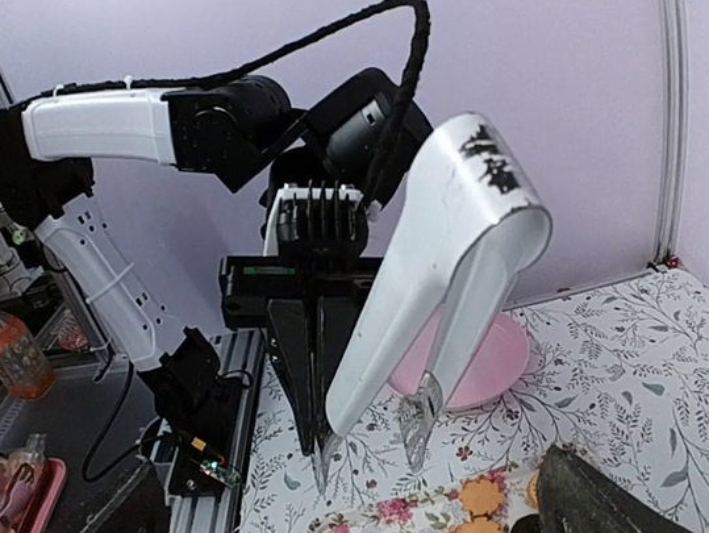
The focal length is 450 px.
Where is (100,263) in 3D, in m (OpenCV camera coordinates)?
(-0.253, -0.002, 0.399)

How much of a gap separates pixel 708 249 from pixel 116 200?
3.086 feet

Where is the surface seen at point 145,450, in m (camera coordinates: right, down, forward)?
(-0.280, 0.249, 0.523)

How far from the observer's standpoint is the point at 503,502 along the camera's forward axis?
380 mm

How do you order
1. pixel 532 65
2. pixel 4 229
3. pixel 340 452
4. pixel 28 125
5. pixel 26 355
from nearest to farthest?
1. pixel 28 125
2. pixel 340 452
3. pixel 532 65
4. pixel 26 355
5. pixel 4 229

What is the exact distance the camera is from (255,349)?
0.68 metres

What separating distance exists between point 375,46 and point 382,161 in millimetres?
362

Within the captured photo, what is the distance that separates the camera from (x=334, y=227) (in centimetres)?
17.2

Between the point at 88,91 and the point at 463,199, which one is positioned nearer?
the point at 463,199

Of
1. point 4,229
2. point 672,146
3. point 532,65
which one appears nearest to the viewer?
point 532,65

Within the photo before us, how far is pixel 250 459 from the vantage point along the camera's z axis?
49.4cm

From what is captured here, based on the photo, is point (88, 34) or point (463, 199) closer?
point (463, 199)

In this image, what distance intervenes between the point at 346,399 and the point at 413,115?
190mm

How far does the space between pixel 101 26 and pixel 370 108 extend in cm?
47.9

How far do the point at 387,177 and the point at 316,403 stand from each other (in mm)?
144

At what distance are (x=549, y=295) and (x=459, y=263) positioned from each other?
2.339 ft

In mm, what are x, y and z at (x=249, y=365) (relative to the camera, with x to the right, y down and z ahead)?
(-158, 149, 652)

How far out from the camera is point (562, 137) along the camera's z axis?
0.59 m

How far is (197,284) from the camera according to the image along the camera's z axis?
695mm

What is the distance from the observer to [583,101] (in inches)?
22.34

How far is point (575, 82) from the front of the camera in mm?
554

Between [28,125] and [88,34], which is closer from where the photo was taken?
[28,125]

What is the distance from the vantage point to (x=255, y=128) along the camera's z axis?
27.0 centimetres
